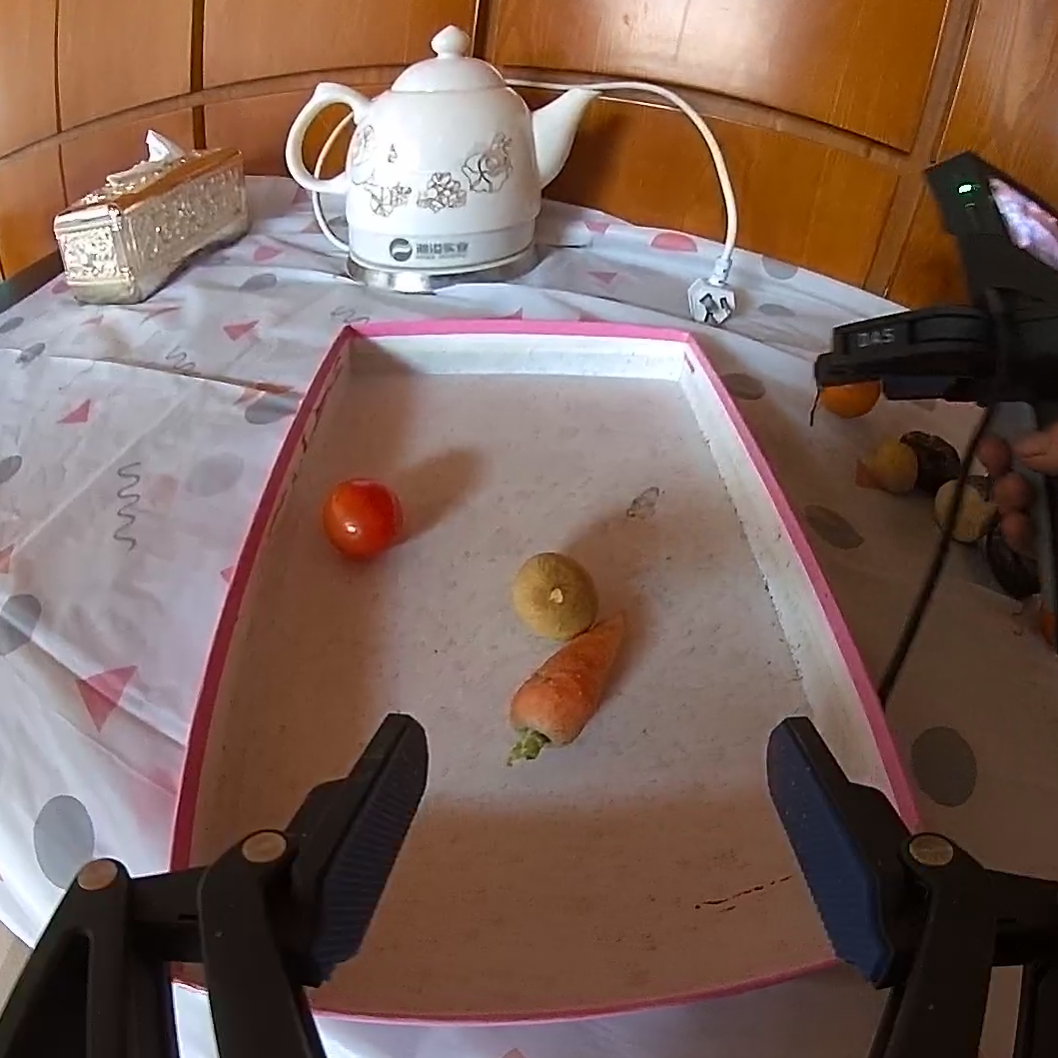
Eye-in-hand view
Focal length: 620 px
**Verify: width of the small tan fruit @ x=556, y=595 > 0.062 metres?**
No

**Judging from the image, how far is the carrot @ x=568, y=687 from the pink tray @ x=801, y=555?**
About 0.097 metres

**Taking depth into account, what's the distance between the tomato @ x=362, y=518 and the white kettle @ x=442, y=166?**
About 0.279 metres

